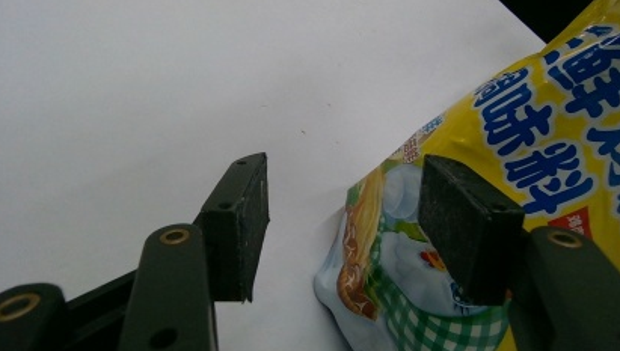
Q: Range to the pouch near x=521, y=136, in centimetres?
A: 11cm
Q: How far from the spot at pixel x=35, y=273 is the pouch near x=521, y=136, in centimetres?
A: 20cm
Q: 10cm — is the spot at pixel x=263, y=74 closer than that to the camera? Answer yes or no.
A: no
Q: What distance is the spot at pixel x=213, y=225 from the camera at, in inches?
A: 3in
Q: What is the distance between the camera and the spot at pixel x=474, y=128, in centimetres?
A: 12cm
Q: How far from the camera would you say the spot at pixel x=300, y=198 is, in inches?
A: 8in
